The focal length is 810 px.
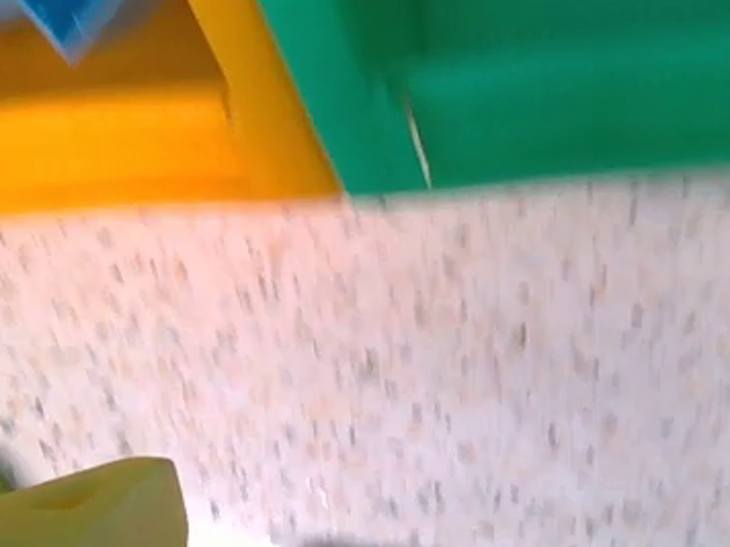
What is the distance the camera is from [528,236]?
0.167 metres

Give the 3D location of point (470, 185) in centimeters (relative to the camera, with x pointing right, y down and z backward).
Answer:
(1.8, -1.5, -13.5)

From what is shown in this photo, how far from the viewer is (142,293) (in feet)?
0.644

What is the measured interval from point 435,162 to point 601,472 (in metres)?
0.081

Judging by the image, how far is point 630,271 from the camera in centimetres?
16.2

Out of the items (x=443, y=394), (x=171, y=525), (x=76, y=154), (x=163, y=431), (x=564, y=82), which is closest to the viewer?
(x=171, y=525)

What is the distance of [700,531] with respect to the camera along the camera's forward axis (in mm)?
165

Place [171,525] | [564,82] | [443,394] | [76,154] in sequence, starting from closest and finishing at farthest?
[171,525]
[564,82]
[76,154]
[443,394]

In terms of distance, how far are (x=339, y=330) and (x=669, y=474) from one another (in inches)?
3.03

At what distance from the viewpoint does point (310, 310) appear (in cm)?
18.4

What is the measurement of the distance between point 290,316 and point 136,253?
4.0 cm

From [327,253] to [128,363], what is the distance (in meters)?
0.057

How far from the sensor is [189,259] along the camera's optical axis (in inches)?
7.53

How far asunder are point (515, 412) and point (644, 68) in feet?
0.280

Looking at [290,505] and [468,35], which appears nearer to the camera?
[468,35]

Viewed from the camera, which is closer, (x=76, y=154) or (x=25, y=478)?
(x=76, y=154)

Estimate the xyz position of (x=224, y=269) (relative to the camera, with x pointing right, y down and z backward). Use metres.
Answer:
(-0.032, -0.001, -0.189)

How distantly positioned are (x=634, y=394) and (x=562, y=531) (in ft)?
0.112

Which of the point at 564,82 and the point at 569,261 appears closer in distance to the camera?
the point at 564,82

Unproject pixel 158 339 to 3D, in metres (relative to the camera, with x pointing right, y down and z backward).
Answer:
(-0.047, 0.015, -0.196)

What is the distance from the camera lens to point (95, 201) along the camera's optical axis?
160 mm

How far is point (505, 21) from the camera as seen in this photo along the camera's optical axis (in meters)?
0.160

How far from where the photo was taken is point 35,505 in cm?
8.4
